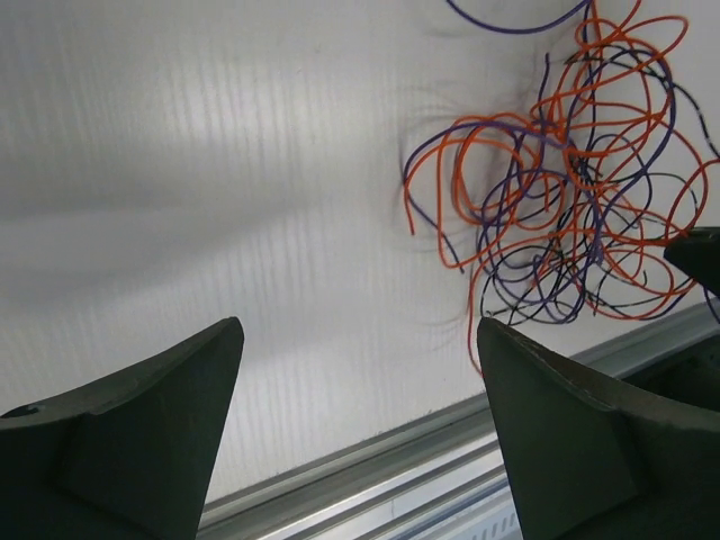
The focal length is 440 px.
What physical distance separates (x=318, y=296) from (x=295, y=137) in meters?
0.076

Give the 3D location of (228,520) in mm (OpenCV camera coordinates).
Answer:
(-68, 136, 250)

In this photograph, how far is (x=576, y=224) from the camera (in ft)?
0.919

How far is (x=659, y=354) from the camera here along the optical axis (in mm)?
396

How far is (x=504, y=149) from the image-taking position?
0.772 ft

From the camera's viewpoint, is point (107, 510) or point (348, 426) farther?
point (348, 426)

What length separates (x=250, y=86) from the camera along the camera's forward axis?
17.2 cm

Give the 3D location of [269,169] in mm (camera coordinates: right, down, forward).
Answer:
(-34, -47, 186)

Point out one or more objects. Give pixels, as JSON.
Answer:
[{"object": "cables", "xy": [563, 191]}]

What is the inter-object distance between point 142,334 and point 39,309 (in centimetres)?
3.8

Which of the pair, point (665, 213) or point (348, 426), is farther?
point (665, 213)

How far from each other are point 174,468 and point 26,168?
0.391ft

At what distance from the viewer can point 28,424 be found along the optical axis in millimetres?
63

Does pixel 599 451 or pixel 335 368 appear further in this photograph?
pixel 335 368

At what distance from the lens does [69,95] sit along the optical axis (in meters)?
0.149

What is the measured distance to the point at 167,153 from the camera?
168 mm

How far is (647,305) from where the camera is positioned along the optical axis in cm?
35.8

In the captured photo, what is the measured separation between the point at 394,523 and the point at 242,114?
0.286 meters
